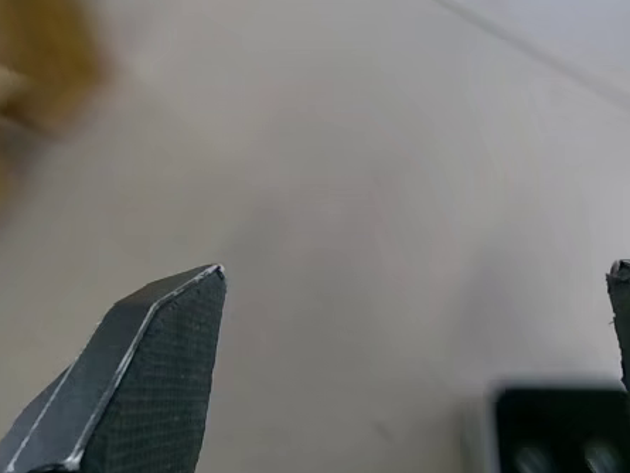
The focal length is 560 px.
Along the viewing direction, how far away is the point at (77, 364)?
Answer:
6.8cm.
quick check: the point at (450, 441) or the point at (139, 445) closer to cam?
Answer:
The point at (139, 445).
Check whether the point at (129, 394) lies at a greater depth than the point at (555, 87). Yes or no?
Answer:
No.
